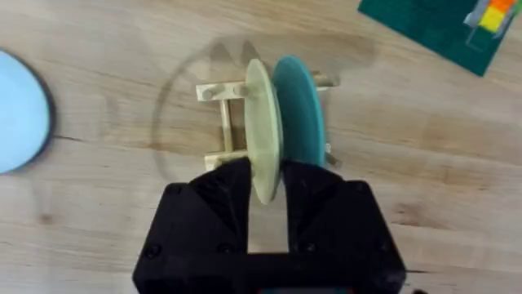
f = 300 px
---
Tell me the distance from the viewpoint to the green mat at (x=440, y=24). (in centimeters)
30.9 centimeters
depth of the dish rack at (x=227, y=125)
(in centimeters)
29.0 centimeters
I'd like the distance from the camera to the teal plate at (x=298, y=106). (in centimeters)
21.3 centimeters
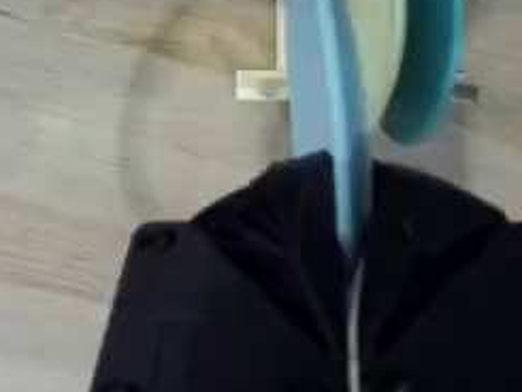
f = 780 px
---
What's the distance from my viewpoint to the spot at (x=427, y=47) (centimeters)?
31.4 centimeters
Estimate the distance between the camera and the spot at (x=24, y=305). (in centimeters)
43.3 centimeters
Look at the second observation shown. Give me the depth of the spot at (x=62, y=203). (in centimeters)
42.4 centimeters
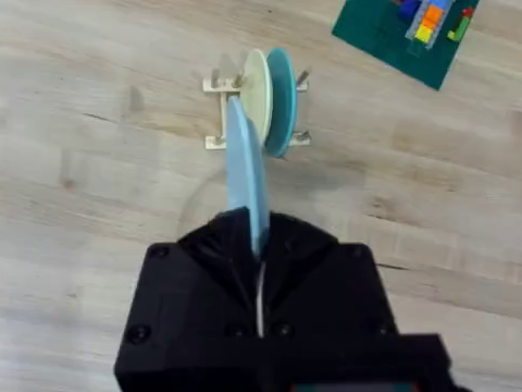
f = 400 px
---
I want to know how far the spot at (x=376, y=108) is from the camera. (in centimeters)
51.4 centimeters
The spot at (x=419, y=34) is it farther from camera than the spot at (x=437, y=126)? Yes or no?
no
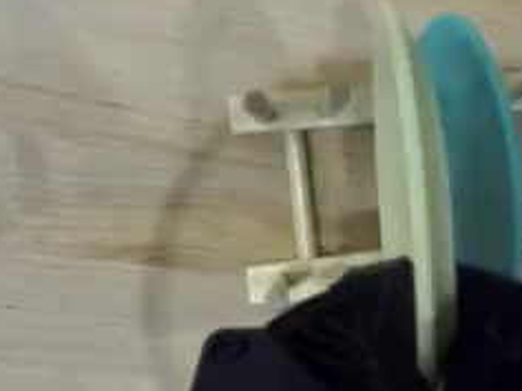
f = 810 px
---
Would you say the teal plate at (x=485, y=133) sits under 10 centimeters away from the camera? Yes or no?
no
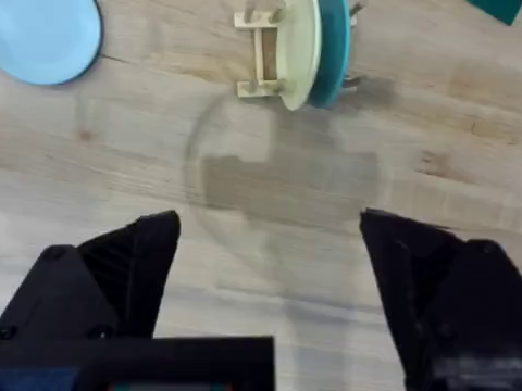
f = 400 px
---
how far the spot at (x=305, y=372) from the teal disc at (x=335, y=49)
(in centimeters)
38.2 centimeters
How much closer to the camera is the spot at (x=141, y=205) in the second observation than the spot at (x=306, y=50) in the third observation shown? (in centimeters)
7.4 centimeters
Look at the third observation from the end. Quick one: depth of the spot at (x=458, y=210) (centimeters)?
53.2 centimeters
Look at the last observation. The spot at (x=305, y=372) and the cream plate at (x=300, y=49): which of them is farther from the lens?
the spot at (x=305, y=372)
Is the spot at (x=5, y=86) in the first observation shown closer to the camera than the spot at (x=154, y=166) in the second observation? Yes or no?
yes
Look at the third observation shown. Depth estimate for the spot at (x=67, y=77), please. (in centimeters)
46.0 centimeters
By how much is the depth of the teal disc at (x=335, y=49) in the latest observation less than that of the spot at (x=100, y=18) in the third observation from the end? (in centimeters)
14.6 centimeters
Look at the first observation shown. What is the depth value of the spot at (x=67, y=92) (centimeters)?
27.4 centimeters
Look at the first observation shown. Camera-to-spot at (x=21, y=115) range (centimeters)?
26.7 centimeters
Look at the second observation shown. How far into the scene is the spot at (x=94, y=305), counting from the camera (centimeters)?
43.5 centimeters
